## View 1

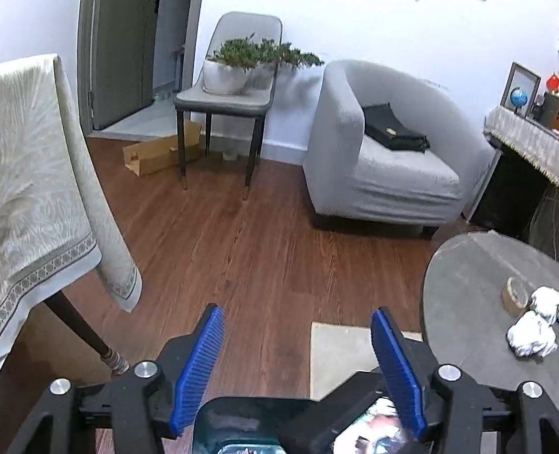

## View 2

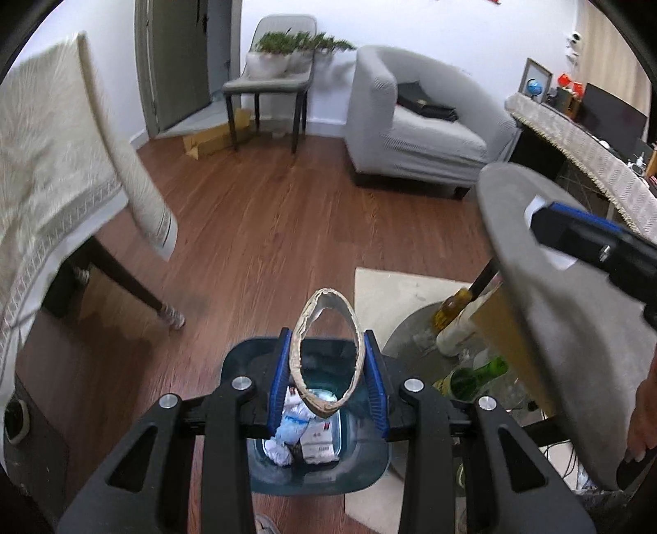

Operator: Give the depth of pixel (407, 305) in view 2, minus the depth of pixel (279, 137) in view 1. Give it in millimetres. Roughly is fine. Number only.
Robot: -967
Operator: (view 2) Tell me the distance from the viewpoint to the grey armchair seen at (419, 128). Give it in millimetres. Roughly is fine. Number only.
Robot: 817
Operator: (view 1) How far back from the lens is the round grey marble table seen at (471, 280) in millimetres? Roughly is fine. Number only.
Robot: 343
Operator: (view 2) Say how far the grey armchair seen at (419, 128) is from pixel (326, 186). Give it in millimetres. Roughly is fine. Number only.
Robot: 485
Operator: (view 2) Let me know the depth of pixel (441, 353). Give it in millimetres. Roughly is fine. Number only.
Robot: 499
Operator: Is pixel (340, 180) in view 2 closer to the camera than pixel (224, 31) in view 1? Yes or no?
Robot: Yes
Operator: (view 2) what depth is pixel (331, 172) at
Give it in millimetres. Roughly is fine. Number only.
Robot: 1164
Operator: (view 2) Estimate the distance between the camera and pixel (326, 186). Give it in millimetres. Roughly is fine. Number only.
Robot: 1081
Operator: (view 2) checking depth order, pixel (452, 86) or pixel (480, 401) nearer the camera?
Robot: pixel (480, 401)
